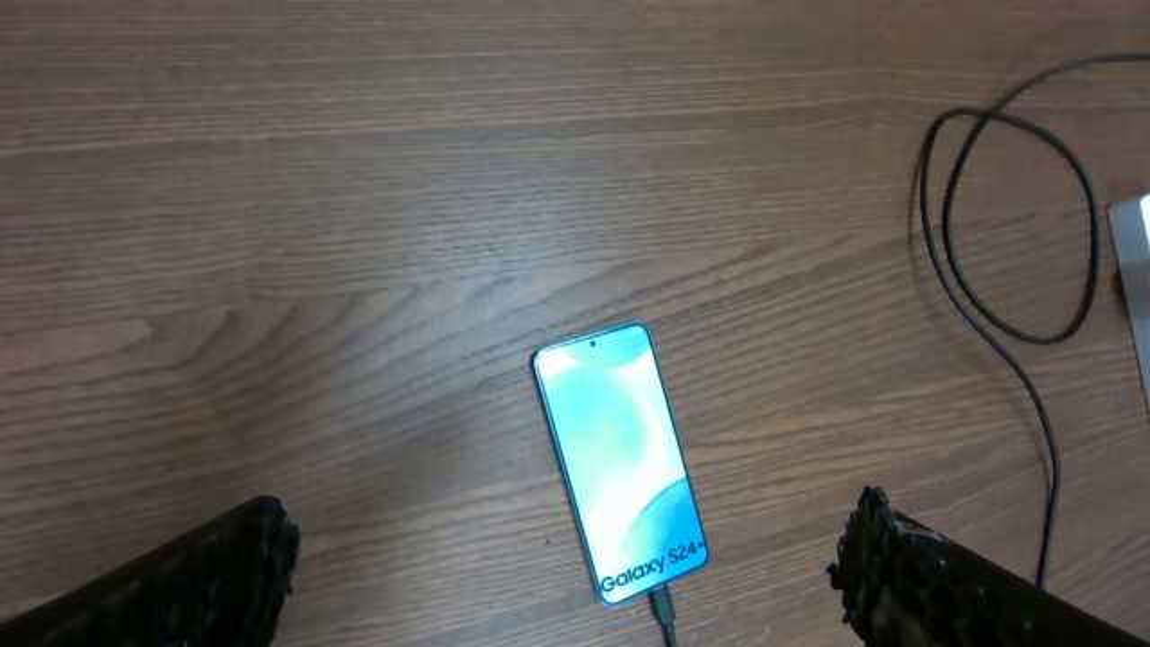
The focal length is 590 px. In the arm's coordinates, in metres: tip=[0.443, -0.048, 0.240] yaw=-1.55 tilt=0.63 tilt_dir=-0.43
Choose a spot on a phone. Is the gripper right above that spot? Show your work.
Phone: pixel (597, 371)
Spot straight below the gripper: (440, 424)
Offset right in the picture ≈ 0.091 m
Offset up in the picture ≈ 0.031 m
Picture right, in the arm's axes = (cos(yaw), sin(yaw)) = (cos(-1.55), sin(-1.55)) = (0.021, -1.000)
Picture up, in the arm's axes = (-sin(yaw), cos(yaw)) = (1.000, 0.021)
Move = offset right · picture right + offset up · picture up = 0.091 · (0.021, -1.000) + 0.031 · (1.000, 0.021) = (0.033, -0.090) m
Goal = tip + move = (0.443, -0.048) + (0.033, -0.090) = (0.476, -0.138) m
Length of the move = √(0.033² + (-0.090)²) = 0.096 m
Lined up (within 0.02 m)? 0.096 ≥ 0.02, so no
